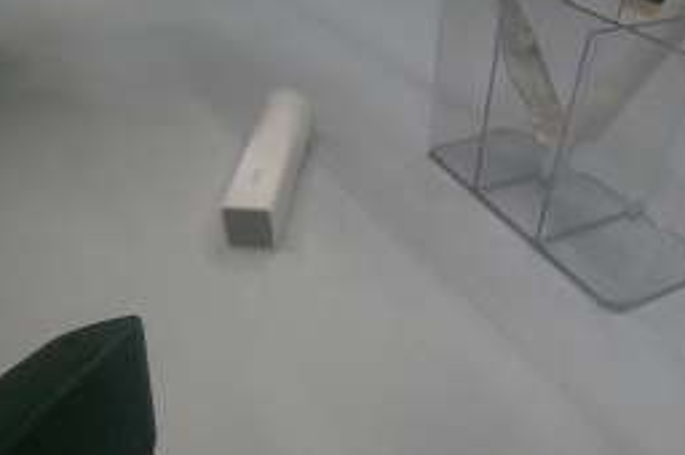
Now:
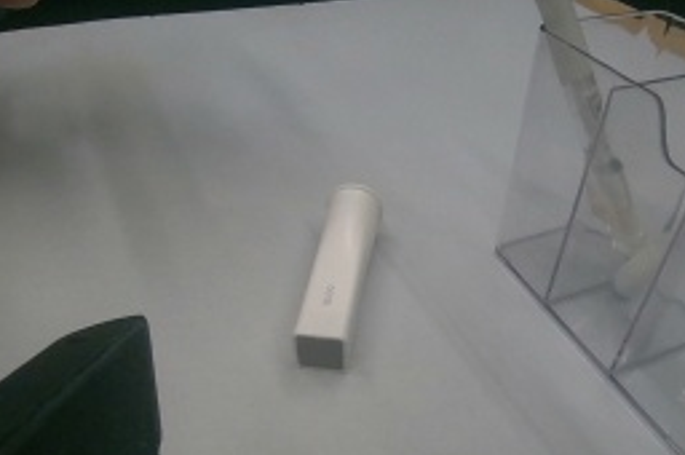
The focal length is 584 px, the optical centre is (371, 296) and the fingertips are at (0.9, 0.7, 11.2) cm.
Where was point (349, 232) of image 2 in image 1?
[280, 127]
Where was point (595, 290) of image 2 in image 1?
[523, 180]
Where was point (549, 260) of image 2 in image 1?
[475, 152]
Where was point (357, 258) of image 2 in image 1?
[287, 148]
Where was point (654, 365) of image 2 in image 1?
[578, 236]
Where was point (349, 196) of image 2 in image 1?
[281, 98]
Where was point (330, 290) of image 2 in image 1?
[258, 172]
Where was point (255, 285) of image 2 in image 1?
[188, 183]
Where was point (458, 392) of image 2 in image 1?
[388, 265]
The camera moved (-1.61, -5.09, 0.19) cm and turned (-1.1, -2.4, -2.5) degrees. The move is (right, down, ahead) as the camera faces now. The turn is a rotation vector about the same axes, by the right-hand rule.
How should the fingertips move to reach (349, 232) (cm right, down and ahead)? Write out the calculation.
In image 1: (280, 127)
Lens distortion: small
Without the rotation = (280, 127) rotated by (1.1, 2.4, 2.5) degrees = (312, 112)
Shift in y = 112 - 232 = -120 px
Pixels from centre = 112 - 296 = -184 px
Depth = (focal length · move down - pixels from centre · move ahead) / shift = (584 · (-5.09) - (-184) · 0.19) / (-120) = (-2972.56 - (-34.96)) / (-120) = -2937.6 / (-120) = 24.5 cm
Right of the camera = (x - centre x) · depth / focal length = (349 - 371) · 24.5 / 584 = -0.9 cm
Down from the camera = (y - centre y) · depth / focal length = (232 - 296) · 24.5 / 584 = -2.7 cm
Offset = (right, down, depth) - fingertips = (-0.9, -2.7, 24.5) - (0.9, 0.7, 11.2) = (-1.8, -3.4, 13.3) cm
Between the fingers? no
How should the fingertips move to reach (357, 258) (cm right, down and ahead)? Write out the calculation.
In image 1: (287, 148)
Lens distortion: small
Without the rotation = (287, 148) rotated by (1.1, 2.4, 2.5) degrees = (318, 134)
Shift in y = 134 - 258 = -124 px
Pixels from centre = 134 - 296 = -162 px
Depth = (focal length · move down - pixels from centre · move ahead) / shift = (584 · (-5.09) - (-162) · 0.19) / (-124) = (-2972.56 - (-30.78)) / (-124) = -2941.78 / (-124) = 23.7 cm
Right of the camera = (x - centre x) · depth / focal length = (357 - 371) · 23.7 / 584 = -0.6 cm
Down from the camera = (y - centre y) · depth / focal length = (258 - 296) · 23.7 / 584 = -1.5 cm
Offset = (right, down, depth) - fingertips = (-0.6, -1.5, 23.7) - (0.9, 0.7, 11.2) = (-1.5, -2.2, 12.5) cm
Between the fingers? no
